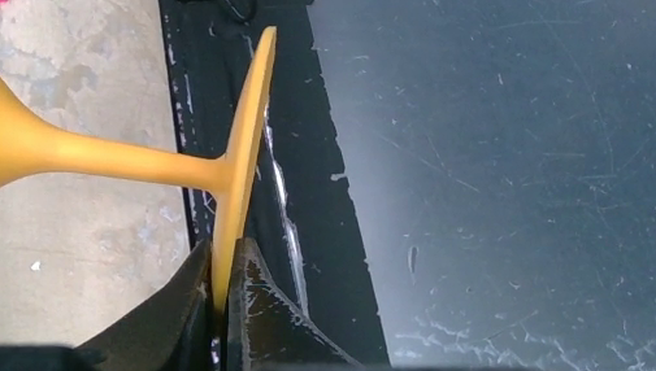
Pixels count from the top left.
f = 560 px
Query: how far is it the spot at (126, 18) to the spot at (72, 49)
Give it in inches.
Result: 1.9
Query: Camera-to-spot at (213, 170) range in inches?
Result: 5.2
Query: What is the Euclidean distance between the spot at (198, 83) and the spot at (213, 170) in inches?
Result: 11.2
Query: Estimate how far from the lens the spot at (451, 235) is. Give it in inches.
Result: 15.9
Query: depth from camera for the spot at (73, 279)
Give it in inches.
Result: 13.2
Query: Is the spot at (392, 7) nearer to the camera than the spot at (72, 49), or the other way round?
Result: spot at (72, 49)
